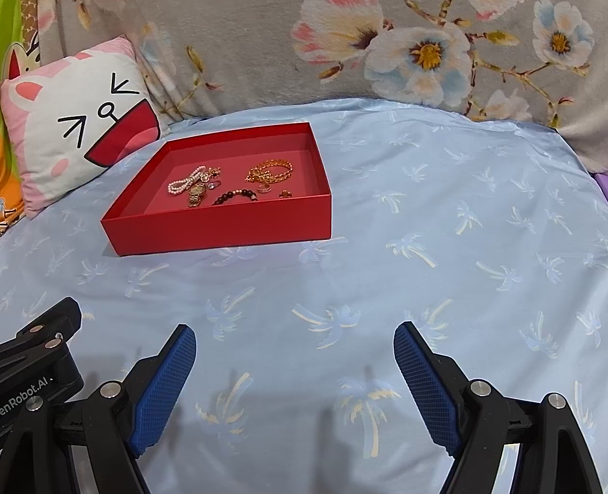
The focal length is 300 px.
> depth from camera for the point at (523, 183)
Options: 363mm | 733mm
363mm
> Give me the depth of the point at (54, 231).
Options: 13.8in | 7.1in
13.8in
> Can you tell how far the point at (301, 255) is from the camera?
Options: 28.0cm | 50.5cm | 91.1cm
28.0cm
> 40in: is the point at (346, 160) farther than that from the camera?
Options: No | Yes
No
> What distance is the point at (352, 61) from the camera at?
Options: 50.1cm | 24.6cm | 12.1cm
50.1cm
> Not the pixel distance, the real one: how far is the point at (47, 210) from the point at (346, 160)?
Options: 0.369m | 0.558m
0.558m
